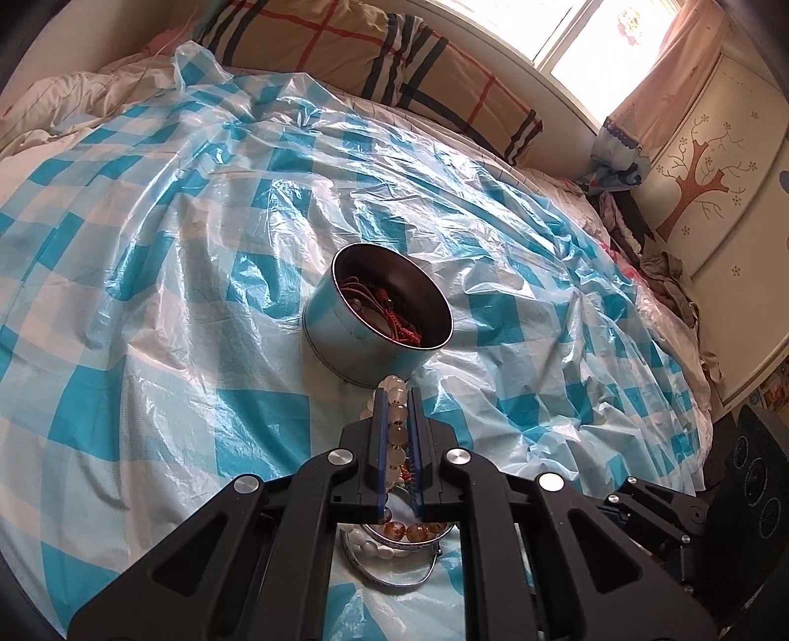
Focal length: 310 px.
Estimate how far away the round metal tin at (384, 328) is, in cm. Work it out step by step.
Physical span ≈ 8.3 cm
Endpoints: (328, 272), (421, 365)
Span in the image = √((421 - 328)² + (365 - 272)²) = 132 px
Depth = focal length · physical span / span in the image = 310 · 8.3 / 132 = 19.5 cm
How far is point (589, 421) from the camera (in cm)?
29.2
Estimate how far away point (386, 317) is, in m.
0.24
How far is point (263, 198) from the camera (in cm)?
25.4
